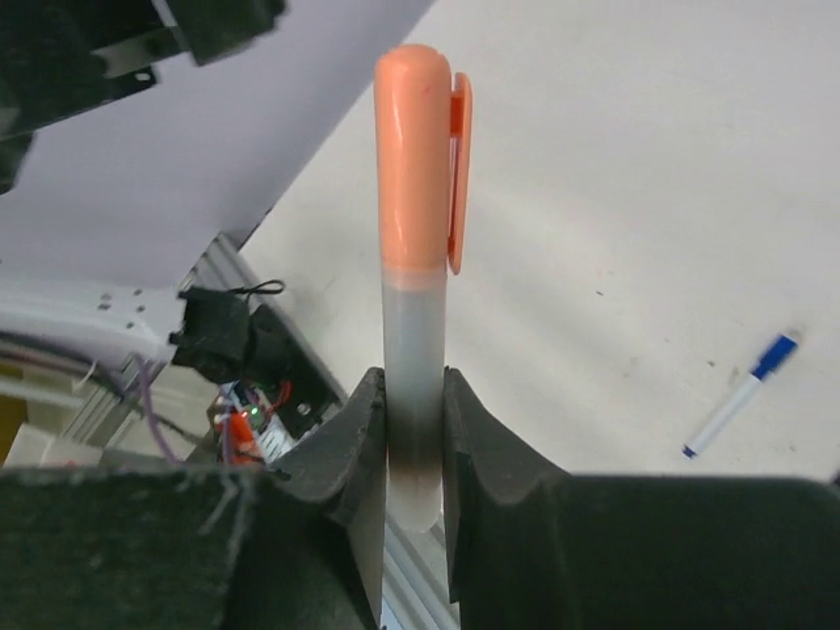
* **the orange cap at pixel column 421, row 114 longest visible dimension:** 4.1 cm.
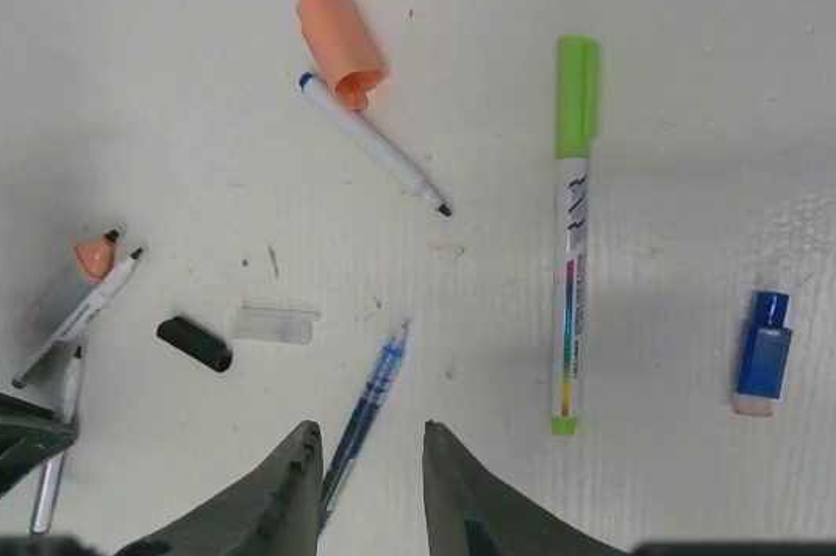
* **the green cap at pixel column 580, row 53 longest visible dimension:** 3.9 cm.
